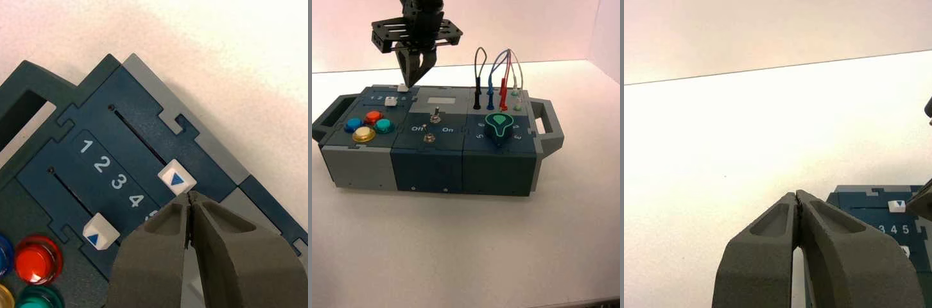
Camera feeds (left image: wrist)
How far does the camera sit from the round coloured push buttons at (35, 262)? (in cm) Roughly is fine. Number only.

17

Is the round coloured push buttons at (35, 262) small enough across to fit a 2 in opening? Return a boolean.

True

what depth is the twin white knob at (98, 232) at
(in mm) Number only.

154

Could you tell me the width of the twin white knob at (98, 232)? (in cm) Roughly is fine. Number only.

2

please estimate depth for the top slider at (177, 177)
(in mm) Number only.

154

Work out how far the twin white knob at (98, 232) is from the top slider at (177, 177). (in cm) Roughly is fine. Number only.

5

